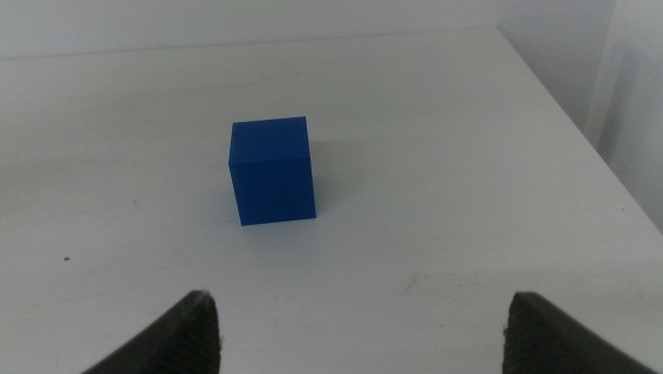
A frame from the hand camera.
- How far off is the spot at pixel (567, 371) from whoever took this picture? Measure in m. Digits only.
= 0.091
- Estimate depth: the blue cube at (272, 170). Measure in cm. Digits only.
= 32.9
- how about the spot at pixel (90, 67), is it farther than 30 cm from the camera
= Yep
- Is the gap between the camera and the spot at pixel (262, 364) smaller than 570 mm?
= Yep
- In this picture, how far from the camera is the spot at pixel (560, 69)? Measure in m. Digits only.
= 0.656
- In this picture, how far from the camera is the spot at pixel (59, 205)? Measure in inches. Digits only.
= 15.0
